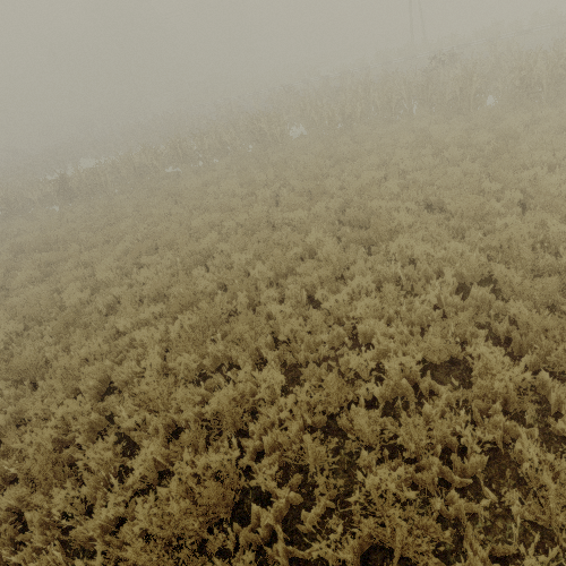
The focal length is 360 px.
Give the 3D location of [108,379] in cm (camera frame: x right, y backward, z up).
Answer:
(-319, -686, -175)

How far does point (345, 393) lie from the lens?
5.09 metres

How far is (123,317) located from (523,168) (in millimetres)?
10405

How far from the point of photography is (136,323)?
309 inches

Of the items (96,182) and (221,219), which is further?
(96,182)

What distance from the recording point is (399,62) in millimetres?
30809

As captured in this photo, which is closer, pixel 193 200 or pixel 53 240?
pixel 193 200

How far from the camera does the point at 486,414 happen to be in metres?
4.41

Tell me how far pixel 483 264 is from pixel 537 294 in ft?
4.13

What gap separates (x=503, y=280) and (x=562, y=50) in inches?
567

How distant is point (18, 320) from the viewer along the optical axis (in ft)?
30.5

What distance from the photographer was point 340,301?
6423 mm

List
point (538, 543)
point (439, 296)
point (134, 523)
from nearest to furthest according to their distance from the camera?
point (538, 543), point (134, 523), point (439, 296)

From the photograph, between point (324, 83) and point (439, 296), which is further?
point (324, 83)

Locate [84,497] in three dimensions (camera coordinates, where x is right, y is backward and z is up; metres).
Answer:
(-2.68, -5.15, -2.89)

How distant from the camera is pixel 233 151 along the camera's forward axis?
739 inches

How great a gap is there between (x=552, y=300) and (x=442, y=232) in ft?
8.56

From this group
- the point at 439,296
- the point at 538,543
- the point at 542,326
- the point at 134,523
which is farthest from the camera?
the point at 439,296

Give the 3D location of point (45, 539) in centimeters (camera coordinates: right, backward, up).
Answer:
(-285, -464, -308)

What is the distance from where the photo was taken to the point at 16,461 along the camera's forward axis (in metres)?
5.50

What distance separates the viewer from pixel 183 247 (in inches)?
397
